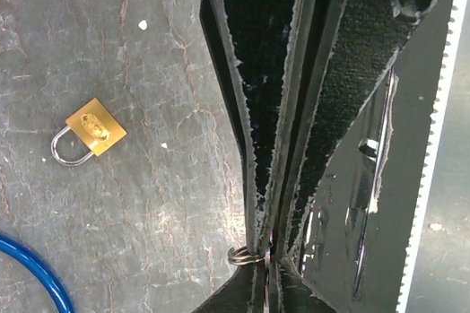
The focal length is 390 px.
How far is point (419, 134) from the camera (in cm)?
38.8
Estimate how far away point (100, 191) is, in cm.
33.0
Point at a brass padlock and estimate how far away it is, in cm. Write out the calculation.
Position in the image: (91, 122)
Edges: (54, 158), (111, 115)
Apparent span = sqrt((111 - 54)^2 + (158 - 115)^2) = 71 px
Real span ≈ 6.0 cm
Distance from the camera = focal length * real span / apparent span = 390 * 6.0 / 71 = 33.0 cm
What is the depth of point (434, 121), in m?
0.389
